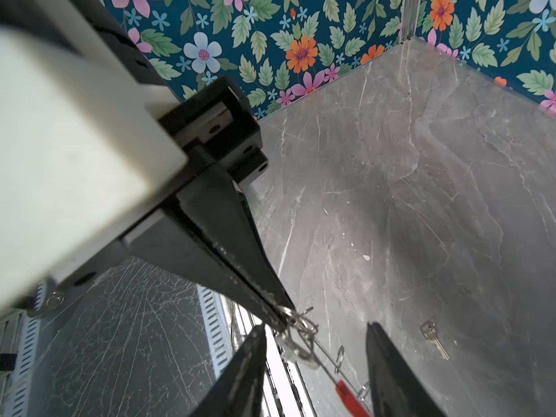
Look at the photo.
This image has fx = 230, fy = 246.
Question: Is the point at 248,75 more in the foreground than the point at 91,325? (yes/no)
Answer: no

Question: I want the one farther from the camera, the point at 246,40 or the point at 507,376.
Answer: point at 246,40

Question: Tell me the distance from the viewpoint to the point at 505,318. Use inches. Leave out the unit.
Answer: 12.2

